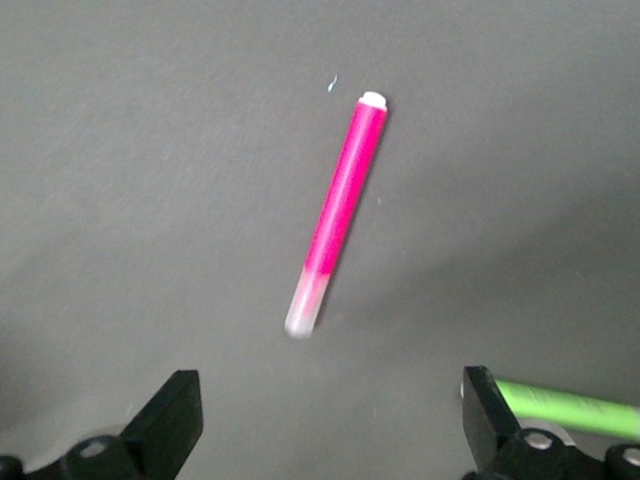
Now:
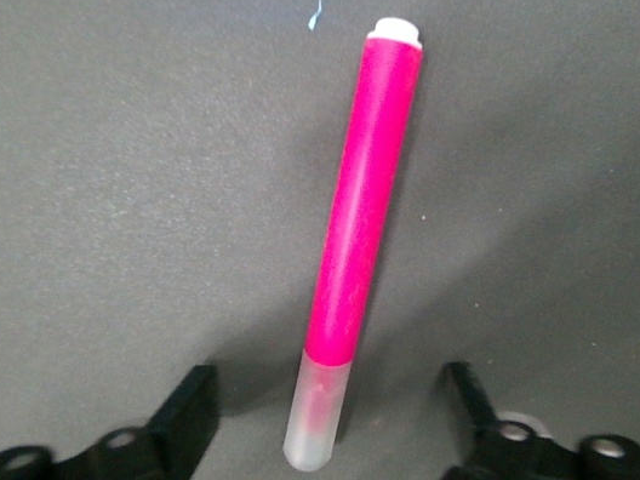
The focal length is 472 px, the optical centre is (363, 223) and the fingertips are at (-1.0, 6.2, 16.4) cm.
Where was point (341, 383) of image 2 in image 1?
[322, 288]
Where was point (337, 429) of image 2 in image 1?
[315, 319]
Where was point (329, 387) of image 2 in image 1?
[314, 290]
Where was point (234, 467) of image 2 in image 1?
[245, 331]
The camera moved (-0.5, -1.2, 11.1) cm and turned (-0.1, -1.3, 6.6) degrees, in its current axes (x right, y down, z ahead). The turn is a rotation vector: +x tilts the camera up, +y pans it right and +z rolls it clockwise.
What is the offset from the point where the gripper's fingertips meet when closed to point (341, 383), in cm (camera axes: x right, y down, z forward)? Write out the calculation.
Match in image 1: (322, 288)
Lens distortion: small
Corrected for the turn = (322, 288) rotated by (0.1, 1.3, -6.6) degrees = (340, 291)
Disparity in y = 291 - 383 = -92 px
Pixels from centre = 291 - 223 = 68 px
Depth = (focal length × move down - pixels from centre × move ahead) / disparity = (472 × (-1.2) - 68 × 11.1) / (-92) = (-566.4 - 754.8) / (-92) = -1321.2 / (-92) = 14.4 cm
Right of the camera = (x - centre x) × depth / focal length = (341 - 363) × 14.4 / 472 = -0.7 cm
Down from the camera = (y - centre y) × depth / focal length = (383 - 223) × 14.4 / 472 = 4.9 cm
From the fingertips = (right, down, depth) - fingertips = (-0.7, 4.9, 14.4) - (-1.0, 6.2, 16.4) = (0.3, -1.3, -2.0) cm
Between the fingers? maybe
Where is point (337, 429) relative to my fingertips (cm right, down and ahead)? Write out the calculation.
Match in image 1: (315, 319)
Lens distortion: small
Corrected for the turn = (315, 319) rotated by (0.1, 1.3, -6.6) degrees = (337, 322)
Disparity in y = 322 - 429 = -107 px
Pixels from centre = 322 - 223 = 99 px
Depth = (focal length × move down - pixels from centre × move ahead) / disparity = (472 × (-1.2) - 99 × 11.1) / (-107) = (-566.4 - 1098.9) / (-107) = -1665.3 / (-107) = 15.6 cm
Right of the camera = (x - centre x) × depth / focal length = (337 - 363) × 15.6 / 472 = -0.9 cm
Down from the camera = (y - centre y) × depth / focal length = (429 - 223) × 15.6 / 472 = 6.8 cm
From the fingertips = (right, down, depth) - fingertips = (-0.9, 6.8, 15.6) - (-1.0, 6.2, 16.4) = (0.1, 0.6, -0.8) cm
Between the fingers? yes
